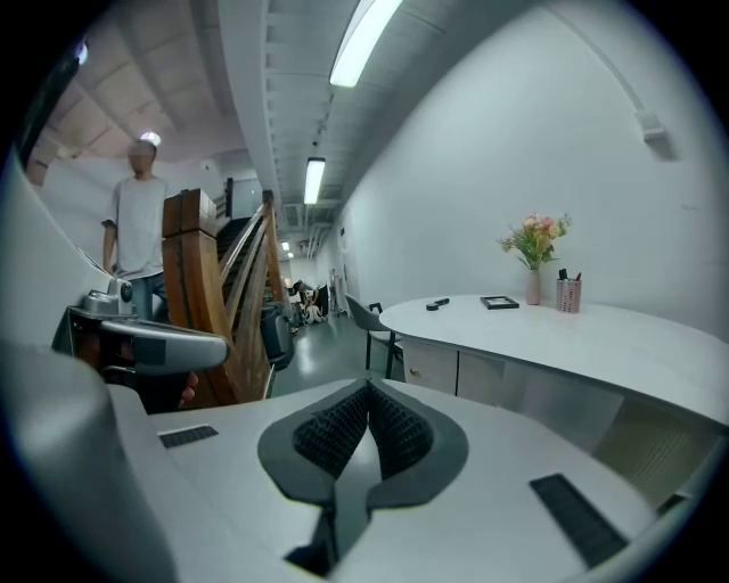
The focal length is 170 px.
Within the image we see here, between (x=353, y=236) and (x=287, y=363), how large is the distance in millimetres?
2179

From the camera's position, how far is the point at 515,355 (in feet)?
0.86

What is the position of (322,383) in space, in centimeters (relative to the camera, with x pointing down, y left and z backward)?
(90.3, 43.2, -155.8)

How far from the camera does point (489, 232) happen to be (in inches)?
29.71

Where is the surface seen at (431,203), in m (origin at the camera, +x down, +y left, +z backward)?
(-0.627, -0.455, -1.098)

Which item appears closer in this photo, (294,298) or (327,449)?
(327,449)

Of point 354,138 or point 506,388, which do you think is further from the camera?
point 354,138

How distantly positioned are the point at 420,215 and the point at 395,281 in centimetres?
72.8

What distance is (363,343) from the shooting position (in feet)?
7.95

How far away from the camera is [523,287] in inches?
24.84

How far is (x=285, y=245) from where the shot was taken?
4.39m

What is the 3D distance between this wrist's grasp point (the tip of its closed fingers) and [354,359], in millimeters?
2027

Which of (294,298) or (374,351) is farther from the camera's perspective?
(294,298)

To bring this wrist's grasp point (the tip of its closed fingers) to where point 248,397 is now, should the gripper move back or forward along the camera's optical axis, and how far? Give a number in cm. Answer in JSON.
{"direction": "forward", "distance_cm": 51.5}

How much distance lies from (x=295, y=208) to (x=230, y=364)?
3.67 meters

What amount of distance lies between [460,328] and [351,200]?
277.4 cm

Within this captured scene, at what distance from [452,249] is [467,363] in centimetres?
77.5

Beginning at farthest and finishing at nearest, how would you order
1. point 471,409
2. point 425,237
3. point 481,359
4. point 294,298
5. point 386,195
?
point 294,298 → point 386,195 → point 425,237 → point 481,359 → point 471,409

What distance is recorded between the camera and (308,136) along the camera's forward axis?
165.0cm

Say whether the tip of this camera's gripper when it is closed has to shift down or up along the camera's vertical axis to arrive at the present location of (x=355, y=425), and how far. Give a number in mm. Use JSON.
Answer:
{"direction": "down", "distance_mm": 22}

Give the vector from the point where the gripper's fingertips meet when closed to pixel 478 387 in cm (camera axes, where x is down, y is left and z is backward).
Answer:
(26.3, -37.6, -35.9)

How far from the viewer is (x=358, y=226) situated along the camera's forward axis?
99.39 inches

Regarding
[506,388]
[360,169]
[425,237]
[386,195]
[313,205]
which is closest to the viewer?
[506,388]

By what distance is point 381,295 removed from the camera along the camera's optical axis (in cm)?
217.6

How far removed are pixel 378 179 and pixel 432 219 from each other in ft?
3.29

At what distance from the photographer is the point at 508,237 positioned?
1.874 ft

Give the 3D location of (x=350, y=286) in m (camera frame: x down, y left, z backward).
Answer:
(-0.113, 0.343, -3.573)
